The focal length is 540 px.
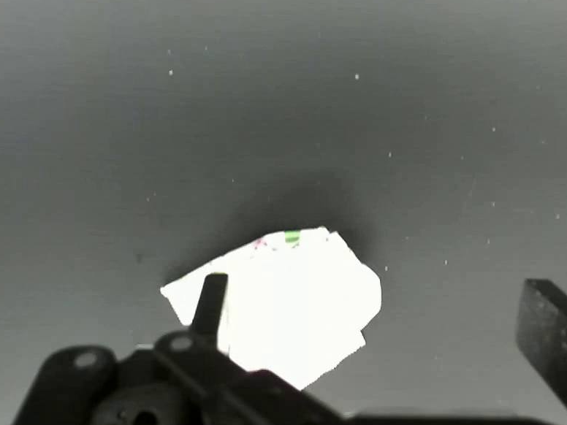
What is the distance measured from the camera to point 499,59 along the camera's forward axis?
1.139 ft

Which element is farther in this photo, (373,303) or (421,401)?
(421,401)

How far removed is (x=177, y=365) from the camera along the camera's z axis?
0.351 ft

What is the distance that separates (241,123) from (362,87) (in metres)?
0.084

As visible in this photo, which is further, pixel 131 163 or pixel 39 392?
pixel 131 163

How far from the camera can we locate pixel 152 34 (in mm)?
344

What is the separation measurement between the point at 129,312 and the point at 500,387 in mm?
331

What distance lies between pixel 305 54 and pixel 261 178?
0.091 m

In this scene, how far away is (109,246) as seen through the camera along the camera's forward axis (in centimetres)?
41.4

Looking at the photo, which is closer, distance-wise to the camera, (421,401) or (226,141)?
(226,141)

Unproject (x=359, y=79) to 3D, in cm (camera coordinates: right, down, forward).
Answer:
(4.9, -8.6, 35.4)

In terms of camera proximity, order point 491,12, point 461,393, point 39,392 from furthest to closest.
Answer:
1. point 461,393
2. point 491,12
3. point 39,392

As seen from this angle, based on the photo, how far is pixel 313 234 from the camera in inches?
15.63

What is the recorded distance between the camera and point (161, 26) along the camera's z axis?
1.123ft

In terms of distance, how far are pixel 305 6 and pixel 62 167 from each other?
0.203m

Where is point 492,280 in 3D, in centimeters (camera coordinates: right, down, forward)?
(16.4, 5.4, 42.2)

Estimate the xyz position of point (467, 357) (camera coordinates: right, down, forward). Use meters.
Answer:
(0.159, 0.125, 0.460)

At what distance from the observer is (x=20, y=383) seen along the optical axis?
483mm

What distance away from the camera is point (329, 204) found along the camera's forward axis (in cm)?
39.4

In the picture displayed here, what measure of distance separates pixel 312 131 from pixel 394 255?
11.8 cm

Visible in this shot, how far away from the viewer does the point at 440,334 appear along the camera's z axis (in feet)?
1.470

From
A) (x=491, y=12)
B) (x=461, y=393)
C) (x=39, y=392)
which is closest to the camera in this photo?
(x=39, y=392)

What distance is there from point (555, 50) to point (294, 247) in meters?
0.212
